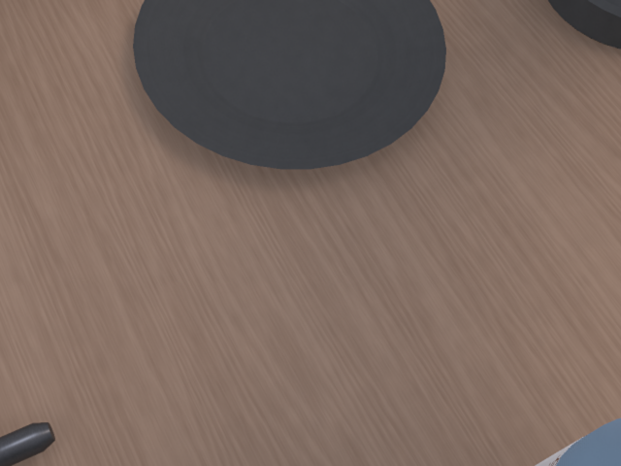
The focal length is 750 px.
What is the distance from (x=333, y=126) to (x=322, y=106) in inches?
0.82

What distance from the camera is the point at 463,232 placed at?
46.9 cm

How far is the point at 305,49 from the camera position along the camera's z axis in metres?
0.525

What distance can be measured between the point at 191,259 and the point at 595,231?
252 millimetres

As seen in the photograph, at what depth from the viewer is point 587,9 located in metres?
0.530

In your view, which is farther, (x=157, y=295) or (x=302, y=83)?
(x=302, y=83)

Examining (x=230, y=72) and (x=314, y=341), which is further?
(x=230, y=72)

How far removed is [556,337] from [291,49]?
260mm

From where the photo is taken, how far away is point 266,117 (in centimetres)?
49.6

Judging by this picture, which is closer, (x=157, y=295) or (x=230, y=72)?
(x=157, y=295)

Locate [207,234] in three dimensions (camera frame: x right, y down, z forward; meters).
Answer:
(-0.063, 0.001, 0.458)

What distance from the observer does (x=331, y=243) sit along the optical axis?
18.10 inches

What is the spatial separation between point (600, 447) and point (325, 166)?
0.825ft

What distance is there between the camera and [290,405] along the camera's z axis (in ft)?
1.351

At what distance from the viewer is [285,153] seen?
47.0 centimetres

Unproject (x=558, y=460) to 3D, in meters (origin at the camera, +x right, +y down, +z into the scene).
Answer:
(0.094, 0.086, 0.285)

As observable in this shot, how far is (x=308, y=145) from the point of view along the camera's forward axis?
0.477m

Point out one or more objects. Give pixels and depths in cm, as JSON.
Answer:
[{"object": "plug", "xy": [13, 447], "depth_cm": 37.8}]
